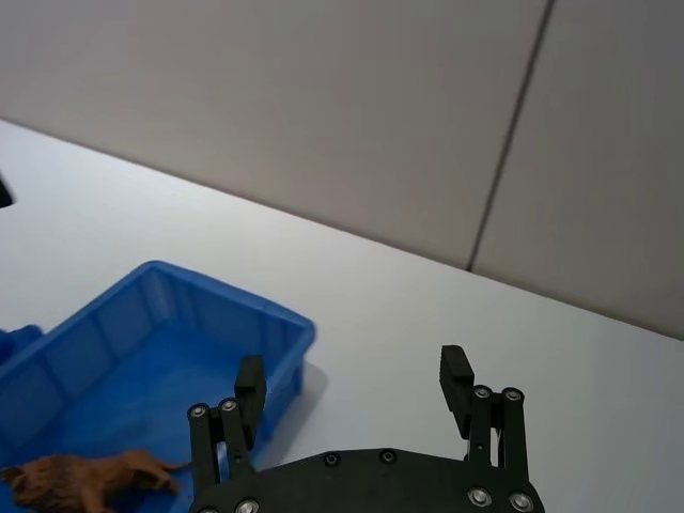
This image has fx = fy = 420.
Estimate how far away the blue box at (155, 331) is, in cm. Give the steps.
True size ≈ 16.4 cm
Endpoints: (154, 262), (159, 456)
Size in pixels = √((159 - 154)² + (456 - 262)²) = 194 px
Distance = focal length × true size / size in pixels = 420 × 16.4 / 194 = 35.5 cm
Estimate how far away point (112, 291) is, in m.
0.35
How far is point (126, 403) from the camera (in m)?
0.35
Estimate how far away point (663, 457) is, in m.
0.34
